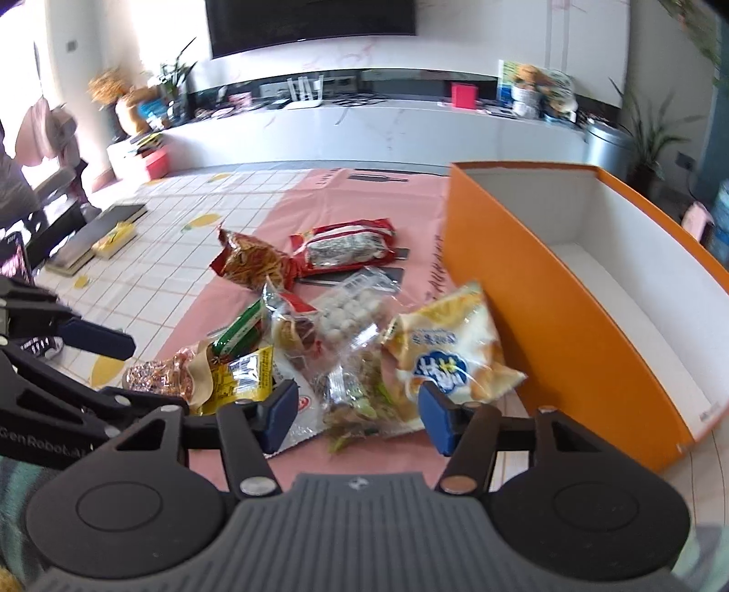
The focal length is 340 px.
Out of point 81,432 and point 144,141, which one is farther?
point 144,141

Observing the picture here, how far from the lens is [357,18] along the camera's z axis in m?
1.271

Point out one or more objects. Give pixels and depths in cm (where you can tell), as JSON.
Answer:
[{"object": "clear crinkled packet", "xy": [359, 401]}, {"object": "pale yellow puffed-snack bag", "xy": [450, 350], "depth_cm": 23.7}]

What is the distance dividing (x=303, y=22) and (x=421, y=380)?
1.925 metres

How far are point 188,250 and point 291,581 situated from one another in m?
0.464

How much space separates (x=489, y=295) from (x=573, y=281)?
0.106m

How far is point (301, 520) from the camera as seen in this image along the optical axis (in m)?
0.046

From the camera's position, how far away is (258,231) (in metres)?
0.439

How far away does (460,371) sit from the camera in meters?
0.222

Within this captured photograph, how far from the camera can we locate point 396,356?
240mm

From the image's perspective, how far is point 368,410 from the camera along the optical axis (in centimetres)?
20.3

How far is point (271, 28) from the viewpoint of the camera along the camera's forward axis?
53.31 inches

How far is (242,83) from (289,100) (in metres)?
0.401

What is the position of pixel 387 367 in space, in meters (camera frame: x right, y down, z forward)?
(0.019, 0.042, 0.232)

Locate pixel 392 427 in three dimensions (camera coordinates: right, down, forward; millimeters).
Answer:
(21, 79, 211)

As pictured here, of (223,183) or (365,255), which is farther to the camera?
(223,183)

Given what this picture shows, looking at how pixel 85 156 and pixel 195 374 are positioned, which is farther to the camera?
pixel 85 156

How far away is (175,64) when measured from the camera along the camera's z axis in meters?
1.542
